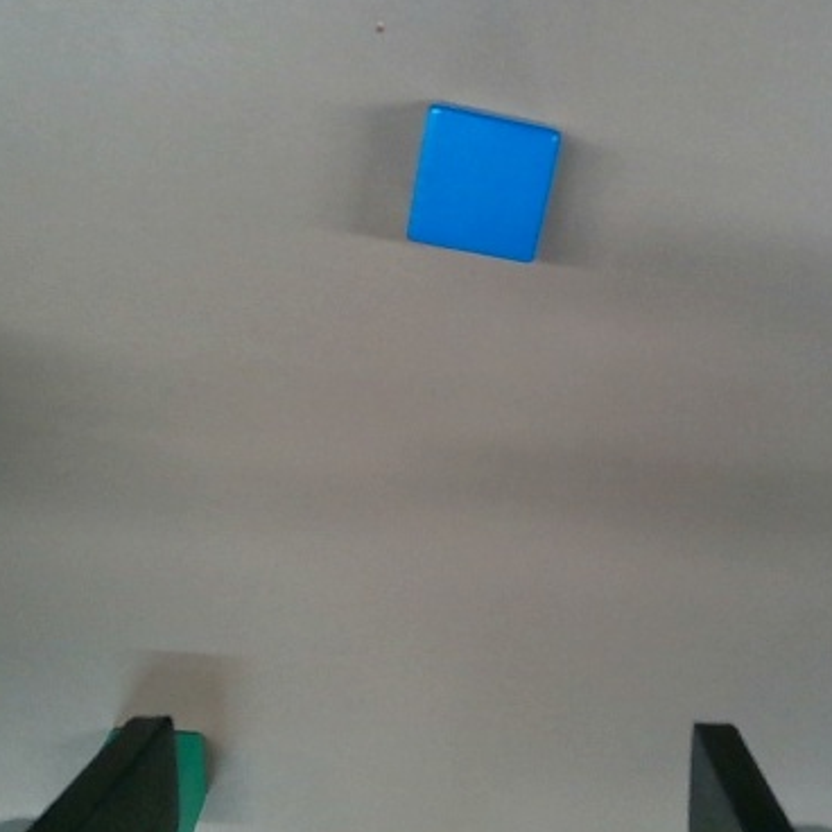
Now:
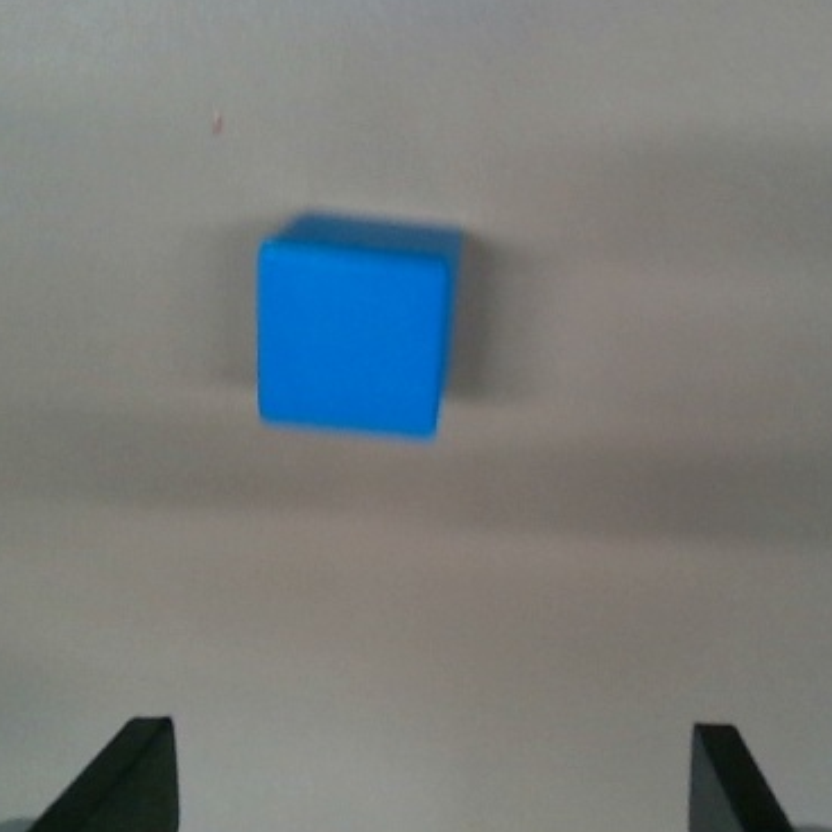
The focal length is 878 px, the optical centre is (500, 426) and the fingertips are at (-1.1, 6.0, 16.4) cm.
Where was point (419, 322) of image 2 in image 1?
[535, 175]
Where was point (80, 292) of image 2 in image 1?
[259, 146]
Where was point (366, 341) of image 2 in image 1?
[496, 185]
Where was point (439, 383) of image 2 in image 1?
[540, 224]
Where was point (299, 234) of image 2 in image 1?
[448, 107]
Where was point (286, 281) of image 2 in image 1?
[443, 135]
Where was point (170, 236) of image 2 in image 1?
[334, 109]
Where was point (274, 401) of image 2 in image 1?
[420, 223]
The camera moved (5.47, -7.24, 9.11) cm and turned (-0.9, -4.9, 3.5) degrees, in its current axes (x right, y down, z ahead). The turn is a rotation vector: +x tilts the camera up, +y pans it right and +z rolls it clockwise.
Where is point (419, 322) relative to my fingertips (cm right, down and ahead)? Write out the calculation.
In image 1: (535, 175)
Lens distortion: small
Without the rotation = (535, 175) rotated by (0.9, 4.9, -3.5) degrees = (595, 154)
Shift in x = 595 - 419 = 176 px
Pixels from centre = 595 - 500 = 95 px
Depth = (focal length * move right - pixels from centre * move ahead) / shift = (878 * 5.47 - 95 * 9.11) / 176 = (4802.66 - 865.45) / 176 = 3937.21 / 176 = 22.4 cm
Right of the camera = (x - centre x) * depth / focal length = (419 - 500) * 22.4 / 878 = -2.1 cm
Down from the camera = (y - centre y) * depth / focal length = (322 - 426) * 22.4 / 878 = -2.7 cm
From the fingertips = (right, down, depth) - fingertips = (-2.1, -2.7, 22.4) - (-1.1, 6.0, 16.4) = (-1.0, -8.7, 6.0) cm
Between the fingers? no
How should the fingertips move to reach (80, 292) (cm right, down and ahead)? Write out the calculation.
In image 1: (259, 146)
Lens distortion: small
Without the rotation = (259, 146) rotated by (0.9, 4.9, -3.5) degrees = (320, 149)
Shift in x = 320 - 80 = 240 px
Pixels from centre = 320 - 500 = -180 px
Depth = (focal length * move right - pixels from centre * move ahead) / shift = (878 * 5.47 - (-180) * 9.11) / 240 = (4802.66 - (-1639.8)) / 240 = 6442.46 / 240 = 26.8 cm
Right of the camera = (x - centre x) * depth / focal length = (80 - 500) * 26.8 / 878 = -12.8 cm
Down from the camera = (y - centre y) * depth / focal length = (292 - 426) * 26.8 / 878 = -4.1 cm
From the fingertips = (right, down, depth) - fingertips = (-12.8, -4.1, 26.8) - (-1.1, 6.0, 16.4) = (-11.7, -10.1, 10.4) cm
Between the fingers? no
